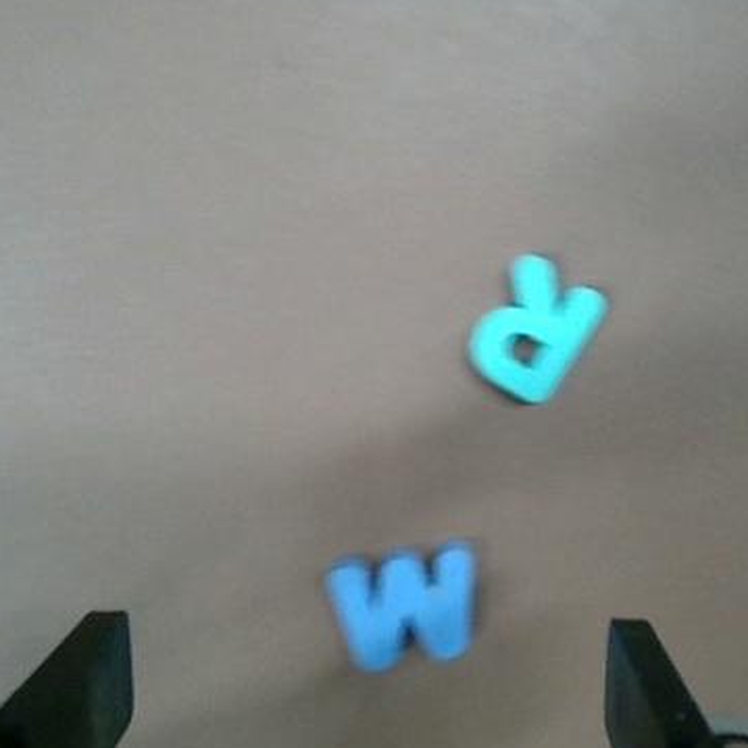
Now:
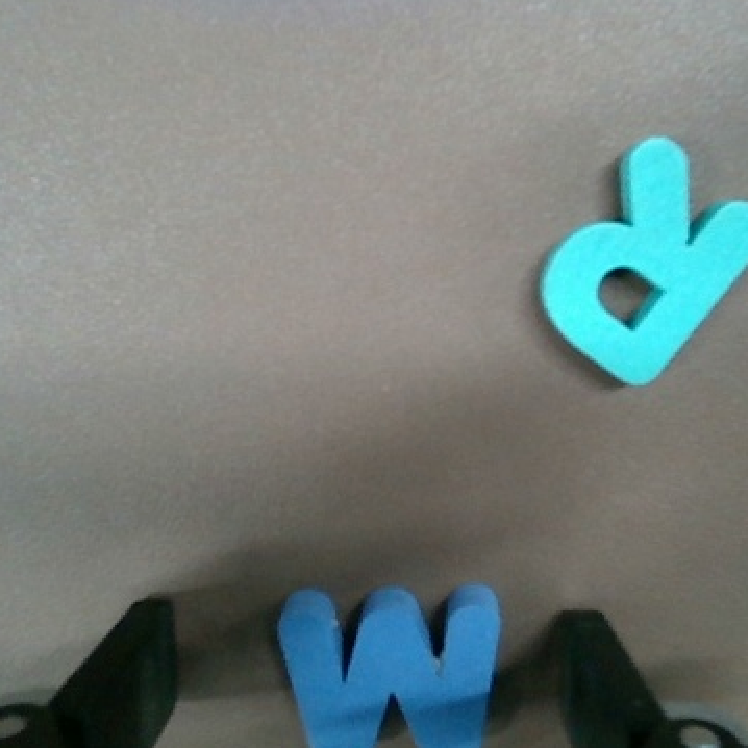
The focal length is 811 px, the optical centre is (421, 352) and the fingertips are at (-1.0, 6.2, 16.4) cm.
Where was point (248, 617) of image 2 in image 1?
[304, 573]
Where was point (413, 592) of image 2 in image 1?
[414, 548]
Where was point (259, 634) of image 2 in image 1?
[312, 586]
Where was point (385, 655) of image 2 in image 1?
[399, 590]
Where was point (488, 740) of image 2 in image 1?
[471, 639]
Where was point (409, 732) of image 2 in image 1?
[418, 641]
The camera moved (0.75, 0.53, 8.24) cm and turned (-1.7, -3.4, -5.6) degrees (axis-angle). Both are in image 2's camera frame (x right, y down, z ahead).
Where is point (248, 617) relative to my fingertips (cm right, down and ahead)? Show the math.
Same point in image 1: (304, 573)
Lens distortion: small
With the camera's turn undone = (304, 573) rotated by (1.7, 3.4, 5.6) degrees = (334, 536)
Disparity in x = 334 - 248 = 86 px
Pixels from centre = 334 - 421 = -87 px
Depth = (focal length * move right - pixels from centre * move ahead) / disparity = (811 * 0.75 - (-87) * 8.24) / 86 = (608.25 - (-716.88)) / 86 = 1325.13 / 86 = 15.4 cm
Right of the camera = (x - centre x) * depth / focal length = (248 - 421) * 15.4 / 811 = -3.3 cm
Down from the camera = (y - centre y) * depth / focal length = (617 - 352) * 15.4 / 811 = 5.0 cm
Offset = (right, down, depth) - fingertips = (-3.3, 5.0, 15.4) - (-1.0, 6.2, 16.4) = (-2.3, -1.2, -1.0) cm
Between the fingers? maybe
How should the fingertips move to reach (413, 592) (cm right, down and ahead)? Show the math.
Same point in image 1: (414, 548)
Lens distortion: small
With the camera's turn undone = (414, 548) rotated by (1.7, 3.4, 5.6) degrees = (444, 524)
Disparity in y = 524 - 592 = -68 px
Pixels from centre = 524 - 352 = 172 px
Depth = (focal length * move down - pixels from centre * move ahead) / disparity = (811 * 0.53 - 172 * 8.24) / (-68) = (429.83 - 1417.28) / (-68) = -987.45 / (-68) = 14.5 cm
Right of the camera = (x - centre x) * depth / focal length = (413 - 421) * 14.5 / 811 = -0.1 cm
Down from the camera = (y - centre y) * depth / focal length = (592 - 352) * 14.5 / 811 = 4.3 cm
Offset = (right, down, depth) - fingertips = (-0.1, 4.3, 14.5) - (-1.0, 6.2, 16.4) = (0.9, -1.9, -1.9) cm
Between the fingers? no
